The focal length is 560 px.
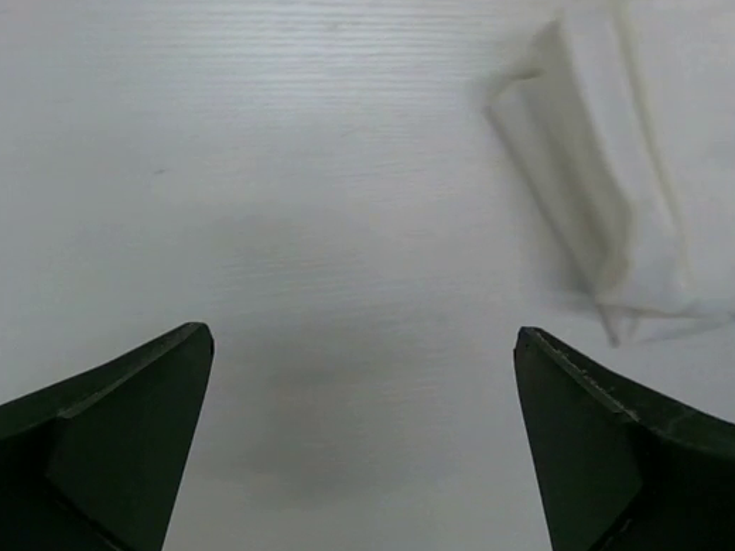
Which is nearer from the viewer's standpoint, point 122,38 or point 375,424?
point 122,38

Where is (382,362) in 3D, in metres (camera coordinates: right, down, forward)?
(0.009, 0.049, 0.316)

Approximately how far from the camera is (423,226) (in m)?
0.306

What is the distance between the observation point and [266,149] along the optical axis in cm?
28.7

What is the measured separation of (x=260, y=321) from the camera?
0.303 meters

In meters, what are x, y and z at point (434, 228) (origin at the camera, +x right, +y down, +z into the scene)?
(0.037, -0.026, 0.306)

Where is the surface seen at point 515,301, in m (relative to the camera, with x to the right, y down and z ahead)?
(0.086, 0.015, 0.320)

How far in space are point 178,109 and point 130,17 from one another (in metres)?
0.047

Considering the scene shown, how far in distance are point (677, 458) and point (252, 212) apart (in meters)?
0.252

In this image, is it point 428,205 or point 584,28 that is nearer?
point 584,28

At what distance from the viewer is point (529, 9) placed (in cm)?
29.1

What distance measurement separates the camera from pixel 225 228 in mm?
292

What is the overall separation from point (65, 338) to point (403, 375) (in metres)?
0.182

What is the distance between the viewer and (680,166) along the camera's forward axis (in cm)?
26.8

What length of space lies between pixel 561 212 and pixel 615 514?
9.86 inches

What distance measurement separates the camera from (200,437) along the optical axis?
31.0 centimetres

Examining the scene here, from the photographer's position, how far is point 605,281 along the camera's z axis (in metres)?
0.301

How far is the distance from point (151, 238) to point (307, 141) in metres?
0.094

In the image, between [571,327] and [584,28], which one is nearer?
[584,28]

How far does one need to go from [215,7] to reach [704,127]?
0.810 ft

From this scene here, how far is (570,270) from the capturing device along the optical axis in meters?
0.322
